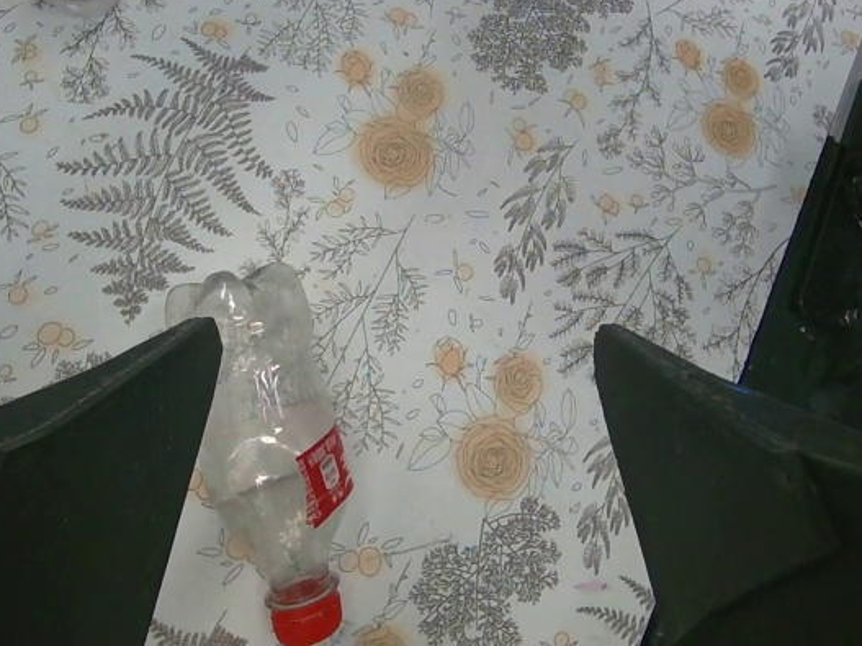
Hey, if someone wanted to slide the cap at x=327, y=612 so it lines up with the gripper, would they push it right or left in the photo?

right

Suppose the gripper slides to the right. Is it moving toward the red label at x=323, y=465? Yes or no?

no

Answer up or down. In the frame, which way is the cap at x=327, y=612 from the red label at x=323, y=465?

down

